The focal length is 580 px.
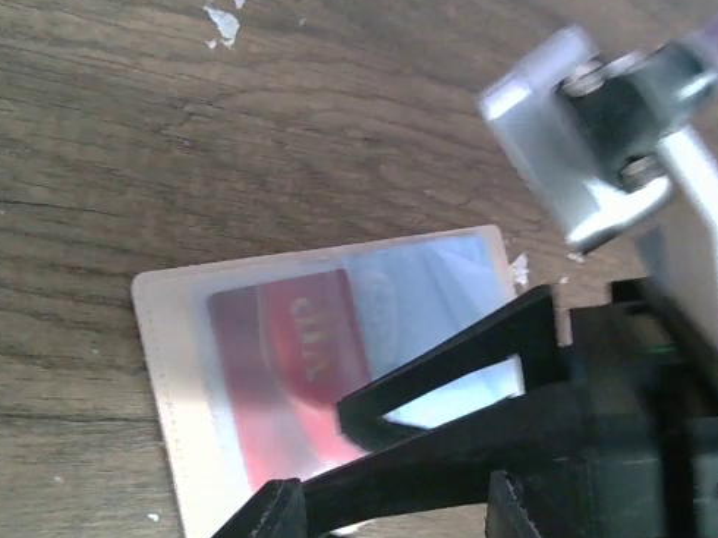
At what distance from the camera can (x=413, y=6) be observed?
26.7 centimetres

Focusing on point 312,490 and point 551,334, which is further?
point 551,334

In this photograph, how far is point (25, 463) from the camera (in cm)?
16.8

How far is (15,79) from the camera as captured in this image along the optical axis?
0.186 m

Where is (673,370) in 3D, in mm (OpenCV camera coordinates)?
(59, 19, 103)

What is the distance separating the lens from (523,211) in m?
0.279

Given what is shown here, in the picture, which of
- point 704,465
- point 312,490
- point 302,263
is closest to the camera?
point 704,465

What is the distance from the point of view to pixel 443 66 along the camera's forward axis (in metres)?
0.269

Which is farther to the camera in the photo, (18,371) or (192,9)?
(192,9)

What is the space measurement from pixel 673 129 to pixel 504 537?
7.2cm

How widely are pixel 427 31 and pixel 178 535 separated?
23.1 cm

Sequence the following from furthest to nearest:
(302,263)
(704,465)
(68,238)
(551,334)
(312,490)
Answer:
(302,263)
(68,238)
(551,334)
(312,490)
(704,465)

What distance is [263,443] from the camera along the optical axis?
0.657ft

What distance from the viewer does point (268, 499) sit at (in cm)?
8.2

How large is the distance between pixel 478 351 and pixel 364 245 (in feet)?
0.270

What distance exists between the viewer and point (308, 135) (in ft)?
0.755

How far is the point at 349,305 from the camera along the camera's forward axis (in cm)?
22.4

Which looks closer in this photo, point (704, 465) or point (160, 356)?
point (704, 465)

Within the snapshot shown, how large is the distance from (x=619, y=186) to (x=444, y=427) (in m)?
0.055

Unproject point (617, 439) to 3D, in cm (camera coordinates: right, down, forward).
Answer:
(4.1, 2.7, 8.6)

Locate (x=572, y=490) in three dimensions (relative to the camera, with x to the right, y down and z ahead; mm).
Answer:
(34, 36, 88)

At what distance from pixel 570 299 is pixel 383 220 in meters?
0.112

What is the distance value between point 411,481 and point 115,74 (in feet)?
0.550
